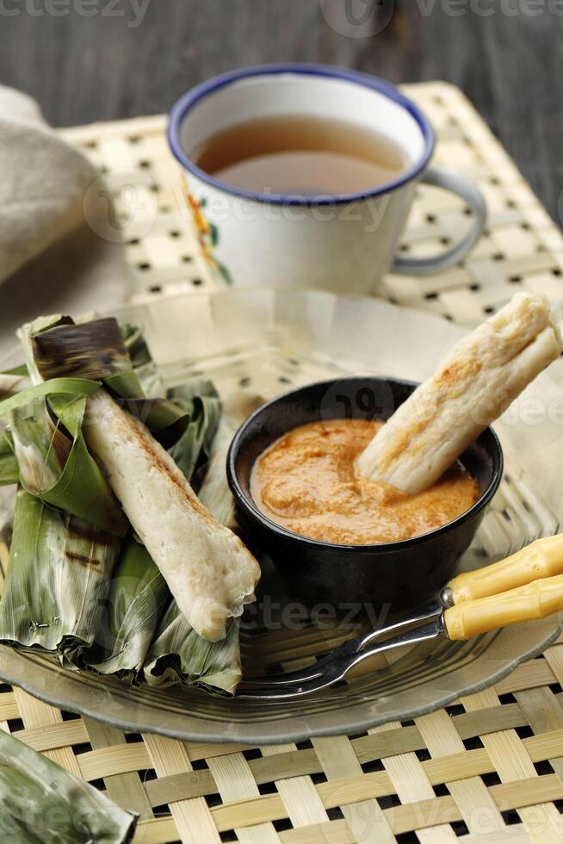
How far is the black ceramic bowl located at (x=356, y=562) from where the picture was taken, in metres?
0.385 metres

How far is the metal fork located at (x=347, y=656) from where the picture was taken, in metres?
0.383 metres

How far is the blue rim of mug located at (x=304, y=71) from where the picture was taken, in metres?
0.529 metres

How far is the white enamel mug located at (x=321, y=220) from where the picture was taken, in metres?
0.480 metres

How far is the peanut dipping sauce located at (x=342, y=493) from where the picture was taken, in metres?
0.404 metres

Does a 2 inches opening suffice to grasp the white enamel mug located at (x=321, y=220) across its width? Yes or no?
no

